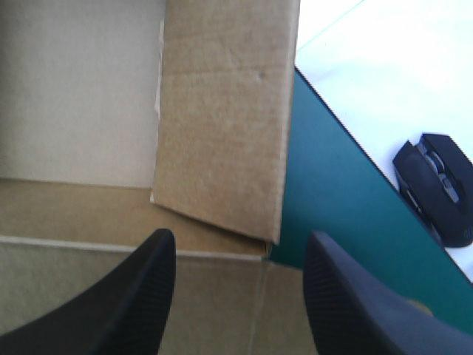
How far should the hand move laterally to line up with the black computer mouse at [436, 188], in centimeters? No need to be exact.
Answer: right 17 centimetres
Give me the range from the camera to the black computer mouse at [436, 188]. Report lengths in centimeters. No need to be exact.
Answer: 31 centimetres
